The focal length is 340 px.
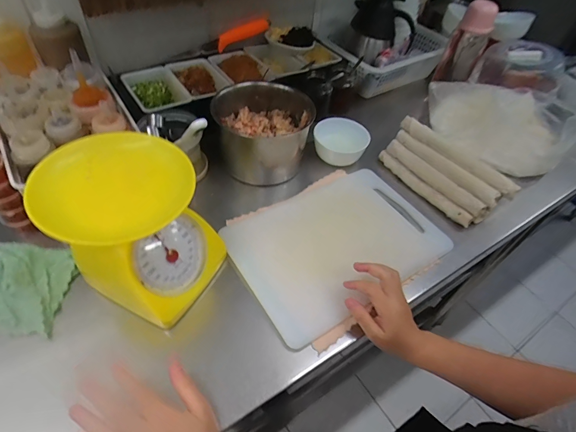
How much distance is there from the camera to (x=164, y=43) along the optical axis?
69.8cm

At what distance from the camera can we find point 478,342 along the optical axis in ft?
4.941

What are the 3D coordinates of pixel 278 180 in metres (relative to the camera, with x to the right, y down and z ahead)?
(-0.018, -0.065, 0.630)

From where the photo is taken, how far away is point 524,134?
0.752 meters

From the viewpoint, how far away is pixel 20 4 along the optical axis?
0.540m

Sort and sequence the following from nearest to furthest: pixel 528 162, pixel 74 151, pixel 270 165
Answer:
pixel 74 151 < pixel 270 165 < pixel 528 162

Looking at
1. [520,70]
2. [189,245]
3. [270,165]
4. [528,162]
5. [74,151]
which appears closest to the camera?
[74,151]

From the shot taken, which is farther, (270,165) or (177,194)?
(270,165)

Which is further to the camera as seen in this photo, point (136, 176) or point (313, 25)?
point (313, 25)

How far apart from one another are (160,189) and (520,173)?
2.272 feet

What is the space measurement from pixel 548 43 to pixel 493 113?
0.943ft

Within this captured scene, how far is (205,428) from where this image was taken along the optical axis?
1.112 feet

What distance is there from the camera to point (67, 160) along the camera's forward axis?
14.95 inches

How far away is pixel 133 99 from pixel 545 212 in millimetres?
786

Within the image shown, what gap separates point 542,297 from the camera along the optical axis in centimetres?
158.2

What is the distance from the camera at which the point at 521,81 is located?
2.653ft

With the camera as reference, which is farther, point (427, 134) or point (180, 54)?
point (180, 54)

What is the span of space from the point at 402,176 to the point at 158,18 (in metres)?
0.554

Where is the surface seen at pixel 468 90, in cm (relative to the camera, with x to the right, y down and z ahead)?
(40.2, -27.8, 76.4)

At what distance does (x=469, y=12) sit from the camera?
845 mm

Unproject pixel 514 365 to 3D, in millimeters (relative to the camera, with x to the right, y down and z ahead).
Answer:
(261, 172, 396)

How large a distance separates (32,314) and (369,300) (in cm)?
42.0

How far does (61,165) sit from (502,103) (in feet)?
2.779
